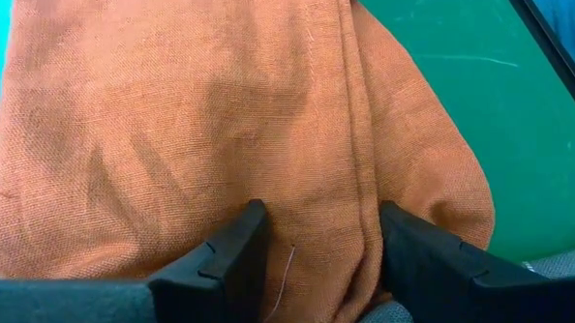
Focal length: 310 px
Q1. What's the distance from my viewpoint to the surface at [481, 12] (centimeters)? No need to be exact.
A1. 17 centimeters

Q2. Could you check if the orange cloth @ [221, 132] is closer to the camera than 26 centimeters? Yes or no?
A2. Yes

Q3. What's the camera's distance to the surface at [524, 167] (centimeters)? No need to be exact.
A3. 15 centimeters

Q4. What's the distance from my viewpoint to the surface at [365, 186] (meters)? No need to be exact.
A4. 0.11 meters

